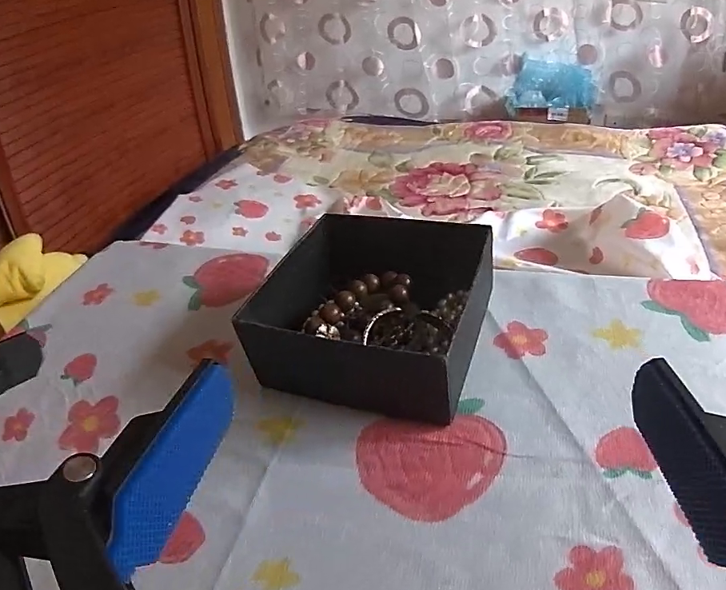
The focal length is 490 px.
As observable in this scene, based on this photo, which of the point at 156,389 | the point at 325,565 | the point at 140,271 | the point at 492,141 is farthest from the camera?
the point at 492,141

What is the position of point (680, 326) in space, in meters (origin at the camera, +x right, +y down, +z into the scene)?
(0.213, 0.028, 0.284)

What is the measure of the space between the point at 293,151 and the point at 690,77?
1.611 metres

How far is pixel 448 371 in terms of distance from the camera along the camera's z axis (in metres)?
0.241

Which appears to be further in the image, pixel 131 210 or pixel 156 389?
pixel 131 210

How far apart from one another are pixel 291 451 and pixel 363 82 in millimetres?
2087

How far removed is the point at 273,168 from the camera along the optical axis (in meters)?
1.242

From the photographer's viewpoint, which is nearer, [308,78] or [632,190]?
[632,190]

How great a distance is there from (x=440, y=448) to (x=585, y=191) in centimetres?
93.9

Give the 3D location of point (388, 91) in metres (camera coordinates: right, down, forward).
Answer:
(0.102, -0.904, 2.069)

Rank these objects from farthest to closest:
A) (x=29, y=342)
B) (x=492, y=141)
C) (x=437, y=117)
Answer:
(x=437, y=117)
(x=492, y=141)
(x=29, y=342)

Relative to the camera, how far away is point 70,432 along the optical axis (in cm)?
29.5

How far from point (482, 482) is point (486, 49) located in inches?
78.58

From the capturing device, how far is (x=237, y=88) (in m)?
2.278

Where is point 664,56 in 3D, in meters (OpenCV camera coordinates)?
(1.204, -0.943, 1.541)

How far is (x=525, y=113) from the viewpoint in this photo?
1789mm

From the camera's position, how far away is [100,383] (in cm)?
33.4

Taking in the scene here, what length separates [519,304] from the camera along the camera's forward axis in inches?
13.26

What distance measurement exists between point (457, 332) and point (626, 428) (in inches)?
4.37

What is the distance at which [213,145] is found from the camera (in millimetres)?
1415

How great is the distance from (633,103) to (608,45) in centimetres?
26.9

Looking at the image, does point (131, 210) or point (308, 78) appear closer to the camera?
point (131, 210)

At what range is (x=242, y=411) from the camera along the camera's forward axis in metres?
0.300
